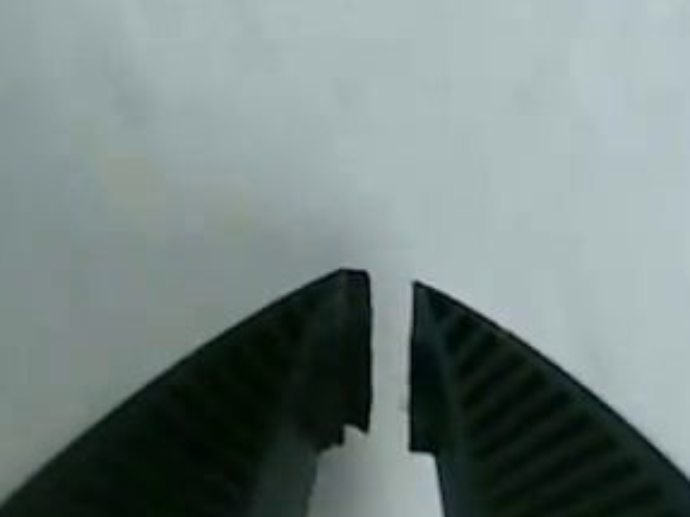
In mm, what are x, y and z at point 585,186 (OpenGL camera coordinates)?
(31, 9, -138)

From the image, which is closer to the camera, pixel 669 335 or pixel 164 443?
pixel 164 443

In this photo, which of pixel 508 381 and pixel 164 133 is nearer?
pixel 508 381

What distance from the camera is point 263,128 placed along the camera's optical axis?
14.2cm

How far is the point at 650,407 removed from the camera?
137mm

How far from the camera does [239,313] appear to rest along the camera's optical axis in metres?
0.14

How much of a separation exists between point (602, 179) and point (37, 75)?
0.245 ft

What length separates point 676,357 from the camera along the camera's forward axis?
136 millimetres

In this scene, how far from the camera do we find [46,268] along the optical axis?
0.470 ft

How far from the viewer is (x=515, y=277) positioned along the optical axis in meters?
0.14

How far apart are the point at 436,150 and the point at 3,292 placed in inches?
2.28

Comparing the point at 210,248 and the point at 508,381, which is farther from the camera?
the point at 210,248

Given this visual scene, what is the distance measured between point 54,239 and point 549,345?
65 millimetres

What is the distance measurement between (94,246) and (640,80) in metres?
0.07

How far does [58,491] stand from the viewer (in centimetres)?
9.9

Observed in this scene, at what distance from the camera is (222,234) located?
14.2 centimetres

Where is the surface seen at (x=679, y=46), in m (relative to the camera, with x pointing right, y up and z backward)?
(0.044, 0.028, -0.137)

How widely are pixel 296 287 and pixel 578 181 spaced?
39 millimetres

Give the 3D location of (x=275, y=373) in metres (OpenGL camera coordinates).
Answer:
(-0.007, -0.012, -0.114)

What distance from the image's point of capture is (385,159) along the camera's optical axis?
0.14 metres
